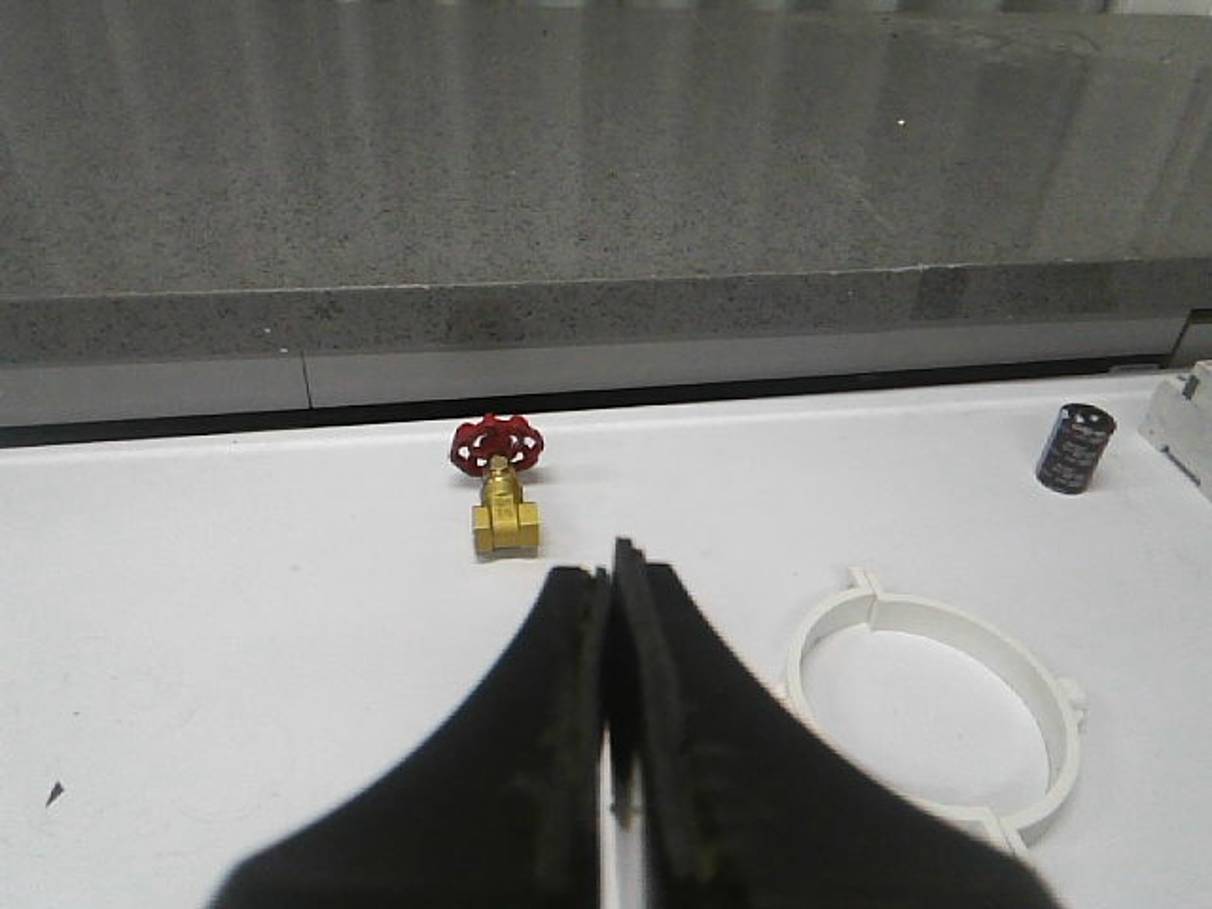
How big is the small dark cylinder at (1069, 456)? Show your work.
Actual span: about 5.1 cm
Opposite edges: (1054, 488), (1093, 406)
Span in the image = sqrt((1093 - 1054)^2 + (488 - 406)^2) = 91 px
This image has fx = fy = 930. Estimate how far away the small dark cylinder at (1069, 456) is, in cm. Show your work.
Distance from the camera = focal length * actual span / span in the image = 930 * 5.1 / 91 = 52.1 cm
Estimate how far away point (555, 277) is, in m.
0.523
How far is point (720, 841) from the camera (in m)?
0.063
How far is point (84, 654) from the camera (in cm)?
42.4
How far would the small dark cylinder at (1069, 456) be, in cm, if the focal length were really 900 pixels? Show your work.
Distance from the camera = focal length * actual span / span in the image = 900 * 5.1 / 91 = 50.4 cm
